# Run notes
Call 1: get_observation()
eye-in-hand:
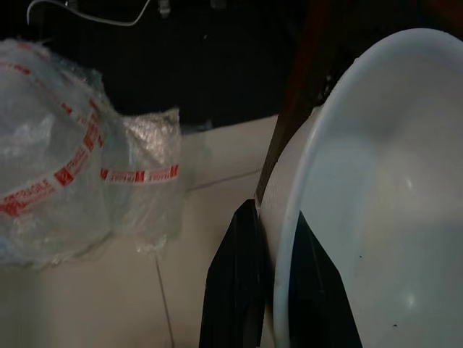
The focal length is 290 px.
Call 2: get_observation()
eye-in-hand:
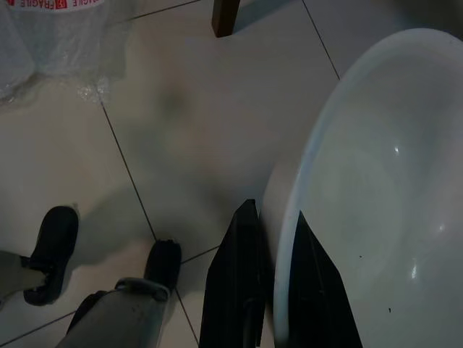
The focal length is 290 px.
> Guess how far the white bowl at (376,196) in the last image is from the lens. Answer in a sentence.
The distance from the camera to the white bowl at (376,196) in the last image comes out to 5.7 inches.
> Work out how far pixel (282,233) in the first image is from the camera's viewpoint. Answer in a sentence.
The distance from the camera to pixel (282,233) in the first image comes out to 2.7 inches.
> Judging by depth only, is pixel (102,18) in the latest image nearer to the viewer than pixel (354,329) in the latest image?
No.
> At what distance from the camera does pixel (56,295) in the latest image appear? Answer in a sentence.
Seen from the camera, pixel (56,295) in the latest image lies at a depth of 24.6 inches.
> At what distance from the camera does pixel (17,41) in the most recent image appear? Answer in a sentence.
From the look of it, pixel (17,41) in the most recent image is 22.3 inches from the camera.
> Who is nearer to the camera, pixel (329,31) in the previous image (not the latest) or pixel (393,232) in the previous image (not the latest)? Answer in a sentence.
Checking pixel (329,31) in the previous image (not the latest) against pixel (393,232) in the previous image (not the latest), the one with less depth is pixel (393,232) in the previous image (not the latest).
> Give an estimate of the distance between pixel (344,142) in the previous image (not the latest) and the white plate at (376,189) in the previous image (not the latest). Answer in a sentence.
Measured point to point, pixel (344,142) in the previous image (not the latest) and the white plate at (376,189) in the previous image (not the latest) are 1.4 inches apart.
